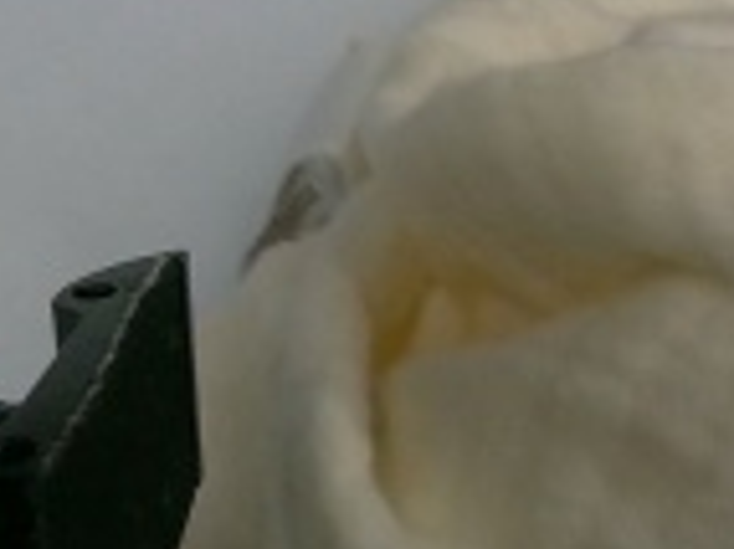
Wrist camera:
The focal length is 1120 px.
The range from the camera to the surface at [218, 284] is 176 millimetres.
The 3D distance between the surface at [228, 2] and the surface at [192, 120] comes to 28 millimetres.
Looking through the camera, the surface at [156, 202] is about 184 millimetres away.
